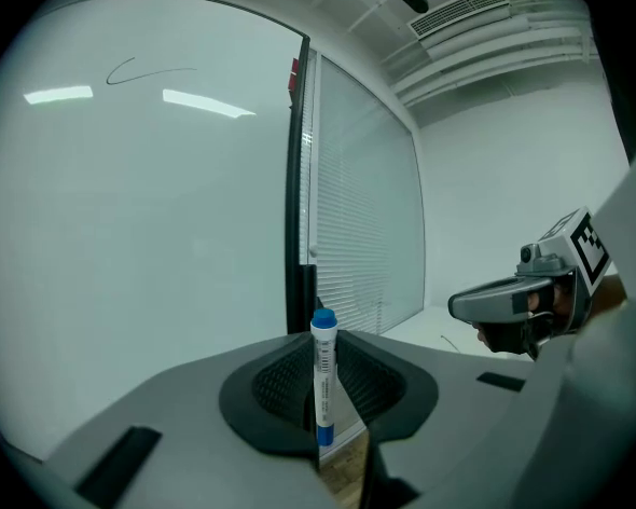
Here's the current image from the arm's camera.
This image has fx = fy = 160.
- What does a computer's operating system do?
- It manages the computer's hardware and lets other programs run on it.
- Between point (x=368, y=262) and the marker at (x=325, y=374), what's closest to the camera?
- The marker at (x=325, y=374).
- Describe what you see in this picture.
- A gripper holds a white marker with a blue cap in front of a whiteboard with a thin dark curved line on it, while another handheld device with a black-and-white patterned tag is visible on the right.
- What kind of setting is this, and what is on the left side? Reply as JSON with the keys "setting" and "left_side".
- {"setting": "indoor room with white walls", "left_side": "whiteboard"}
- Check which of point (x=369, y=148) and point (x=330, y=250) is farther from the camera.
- Point (x=369, y=148).
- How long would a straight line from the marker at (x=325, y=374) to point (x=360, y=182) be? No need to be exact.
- 0.81 metres.
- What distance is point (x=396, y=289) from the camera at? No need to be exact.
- 0.90 metres.
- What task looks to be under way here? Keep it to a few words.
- Handling a marker by a whiteboard
